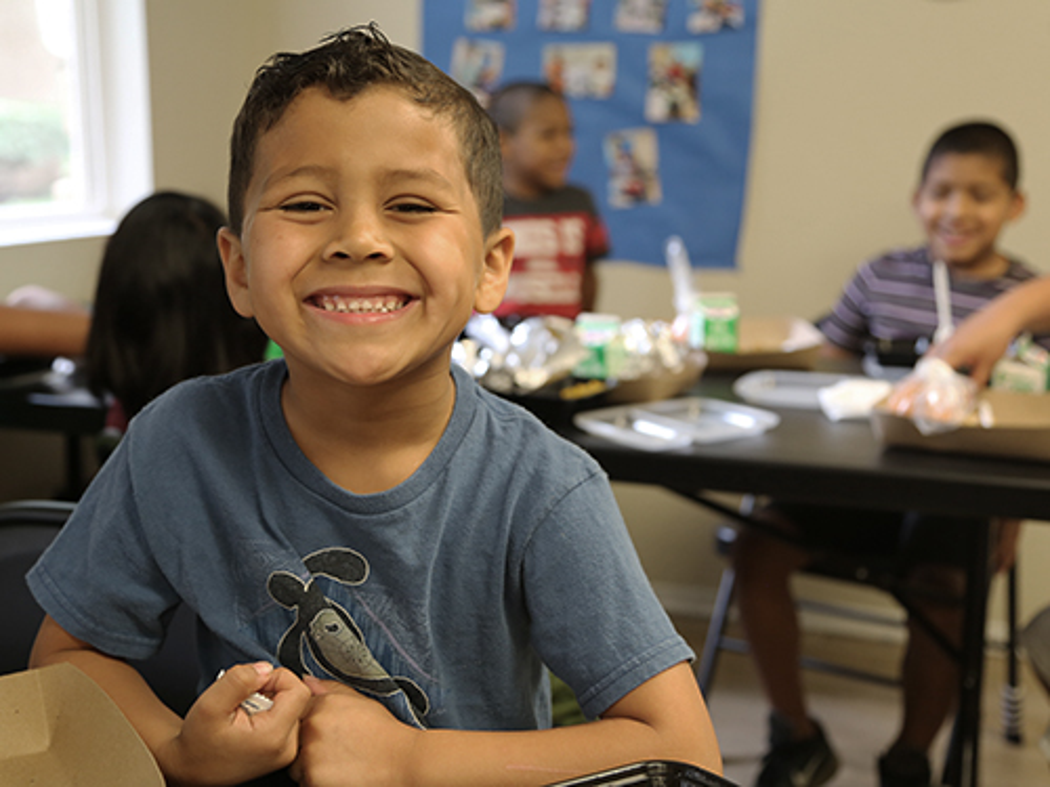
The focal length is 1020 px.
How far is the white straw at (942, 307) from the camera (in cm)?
235.2
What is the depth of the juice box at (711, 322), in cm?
192.7
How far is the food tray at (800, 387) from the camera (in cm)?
177.5
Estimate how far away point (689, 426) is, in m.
1.540
